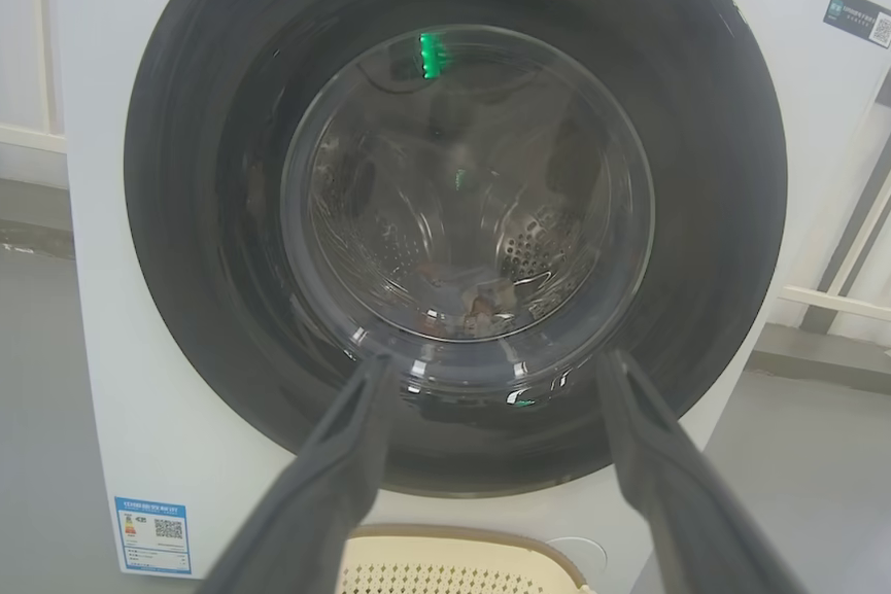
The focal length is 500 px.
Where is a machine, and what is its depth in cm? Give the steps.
Location: (458, 136)
Opposite edges: (77, 257), (792, 257)
Size in the image = 792 − 77 = 715 px
Physical size ≈ 56.8 cm
Distance from the camera = focal length × physical size / size in the image = 500 × 56.8 / 715 = 39.7 cm
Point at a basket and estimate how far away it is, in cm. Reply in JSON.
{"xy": [450, 592], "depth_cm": 52.4}
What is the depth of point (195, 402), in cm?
41.9
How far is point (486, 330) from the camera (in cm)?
44.7
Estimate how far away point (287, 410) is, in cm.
39.8
